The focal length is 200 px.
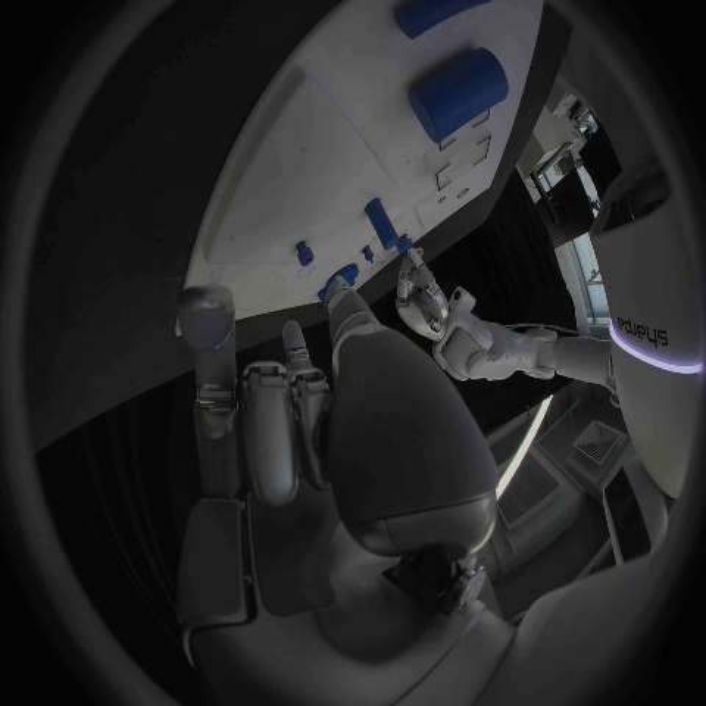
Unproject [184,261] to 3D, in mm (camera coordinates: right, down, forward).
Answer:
(-122, -54, 112)

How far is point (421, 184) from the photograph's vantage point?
0.621 ft

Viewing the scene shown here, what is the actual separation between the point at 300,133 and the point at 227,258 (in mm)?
81

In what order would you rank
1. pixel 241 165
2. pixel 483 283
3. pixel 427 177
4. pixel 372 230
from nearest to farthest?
pixel 241 165, pixel 427 177, pixel 372 230, pixel 483 283

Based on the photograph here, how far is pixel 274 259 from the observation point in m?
0.153

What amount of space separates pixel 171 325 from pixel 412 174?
0.278m

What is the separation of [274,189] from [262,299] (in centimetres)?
15.7

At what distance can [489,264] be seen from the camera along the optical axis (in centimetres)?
122.8

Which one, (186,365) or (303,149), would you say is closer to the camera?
(303,149)

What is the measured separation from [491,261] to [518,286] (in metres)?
0.259

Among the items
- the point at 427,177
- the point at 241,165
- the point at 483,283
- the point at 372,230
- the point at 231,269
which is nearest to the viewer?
the point at 241,165

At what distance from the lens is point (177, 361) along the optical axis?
0.220 metres

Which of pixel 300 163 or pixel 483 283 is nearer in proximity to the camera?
pixel 300 163

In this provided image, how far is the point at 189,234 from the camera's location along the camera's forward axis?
9.8cm

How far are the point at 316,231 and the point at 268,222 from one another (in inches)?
2.02

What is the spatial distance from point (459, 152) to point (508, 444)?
2.620m

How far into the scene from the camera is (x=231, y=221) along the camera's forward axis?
3.64 inches

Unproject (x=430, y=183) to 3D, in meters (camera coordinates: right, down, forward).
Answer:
(0.100, -0.164, 0.194)

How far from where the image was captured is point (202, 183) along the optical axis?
0.252 feet

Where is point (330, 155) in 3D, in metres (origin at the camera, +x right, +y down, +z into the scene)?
(-0.010, -0.091, 0.092)

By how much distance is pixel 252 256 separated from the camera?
0.131 m

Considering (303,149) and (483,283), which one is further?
(483,283)

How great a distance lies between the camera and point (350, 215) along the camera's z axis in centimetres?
16.0
